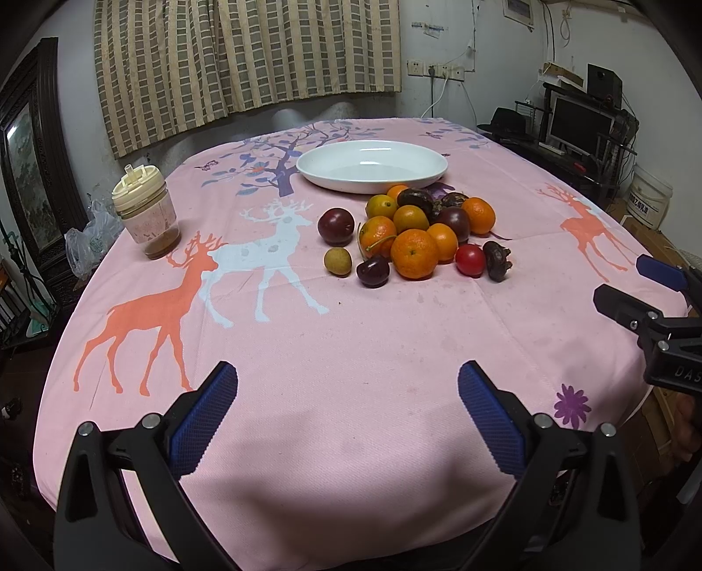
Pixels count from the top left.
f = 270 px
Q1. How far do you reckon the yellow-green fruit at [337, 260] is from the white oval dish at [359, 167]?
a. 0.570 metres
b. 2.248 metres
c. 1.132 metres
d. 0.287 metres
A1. d.

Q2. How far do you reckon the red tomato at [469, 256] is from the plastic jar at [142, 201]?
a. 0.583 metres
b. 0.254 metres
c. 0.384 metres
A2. c.

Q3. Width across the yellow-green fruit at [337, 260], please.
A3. 0.025 metres

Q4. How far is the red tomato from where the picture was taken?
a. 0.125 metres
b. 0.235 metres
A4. b.

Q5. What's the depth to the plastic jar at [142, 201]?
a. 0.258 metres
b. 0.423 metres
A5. a.

